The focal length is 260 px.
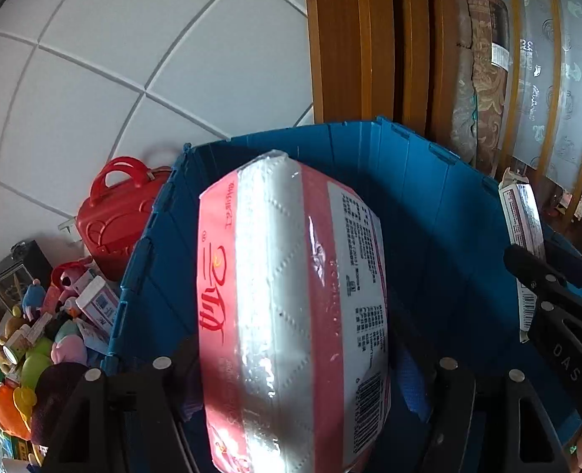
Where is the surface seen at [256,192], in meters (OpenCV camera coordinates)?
(-0.010, -0.013, 0.077)

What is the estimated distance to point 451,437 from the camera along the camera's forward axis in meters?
0.037

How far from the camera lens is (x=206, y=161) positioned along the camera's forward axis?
0.463 m

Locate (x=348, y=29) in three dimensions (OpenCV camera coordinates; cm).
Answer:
(13.4, -51.3, 47.1)

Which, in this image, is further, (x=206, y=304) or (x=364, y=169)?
(x=364, y=169)

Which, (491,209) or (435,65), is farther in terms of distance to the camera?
(435,65)

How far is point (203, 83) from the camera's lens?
54.0 cm

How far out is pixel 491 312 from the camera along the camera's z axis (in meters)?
0.241

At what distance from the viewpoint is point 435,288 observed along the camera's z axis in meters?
0.361

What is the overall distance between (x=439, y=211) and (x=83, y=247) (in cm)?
93.5

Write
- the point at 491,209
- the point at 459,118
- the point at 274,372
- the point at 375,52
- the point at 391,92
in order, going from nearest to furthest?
the point at 274,372, the point at 491,209, the point at 375,52, the point at 391,92, the point at 459,118

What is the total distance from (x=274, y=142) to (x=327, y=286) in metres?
0.446

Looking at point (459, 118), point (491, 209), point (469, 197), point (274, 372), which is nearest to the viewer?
point (274, 372)

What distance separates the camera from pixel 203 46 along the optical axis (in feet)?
1.574

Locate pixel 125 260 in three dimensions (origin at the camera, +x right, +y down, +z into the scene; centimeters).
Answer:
(-41.0, 5.7, 54.1)

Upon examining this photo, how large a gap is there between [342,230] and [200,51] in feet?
2.154

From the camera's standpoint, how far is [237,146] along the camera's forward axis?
462 mm

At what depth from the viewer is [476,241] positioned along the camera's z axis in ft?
0.875

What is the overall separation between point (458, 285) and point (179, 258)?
36.7 centimetres

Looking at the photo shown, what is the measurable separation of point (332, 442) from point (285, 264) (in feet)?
0.186

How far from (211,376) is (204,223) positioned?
5.3cm

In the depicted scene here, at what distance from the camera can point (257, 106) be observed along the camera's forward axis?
625 mm

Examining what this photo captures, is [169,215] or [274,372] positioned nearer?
[274,372]
